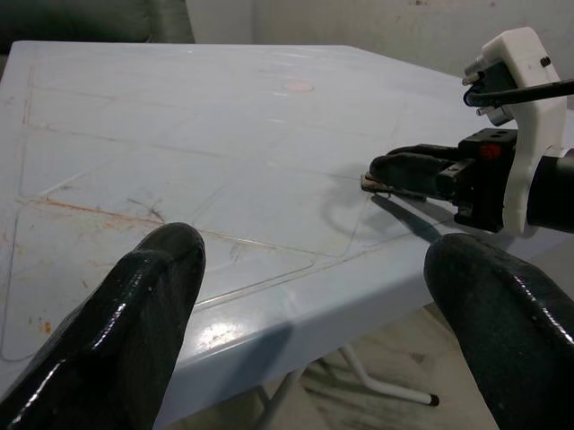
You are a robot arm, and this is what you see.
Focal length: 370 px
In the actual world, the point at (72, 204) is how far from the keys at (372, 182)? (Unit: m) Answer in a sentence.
Going straight from the point at (72, 204) to the keys at (372, 182) covers 0.228 metres.
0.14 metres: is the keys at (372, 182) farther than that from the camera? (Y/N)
Y
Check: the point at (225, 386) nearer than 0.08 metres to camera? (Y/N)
N
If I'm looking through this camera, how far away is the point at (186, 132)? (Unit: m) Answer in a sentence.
The z-distance from the camera to the point at (186, 132) is 0.377 metres.
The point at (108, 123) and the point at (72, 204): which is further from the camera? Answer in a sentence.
Between the point at (72, 204) and the point at (108, 123), the one that lies farther from the camera is the point at (108, 123).
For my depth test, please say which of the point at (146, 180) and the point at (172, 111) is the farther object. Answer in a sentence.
Looking at the point at (146, 180) and the point at (172, 111), the one further back is the point at (172, 111).
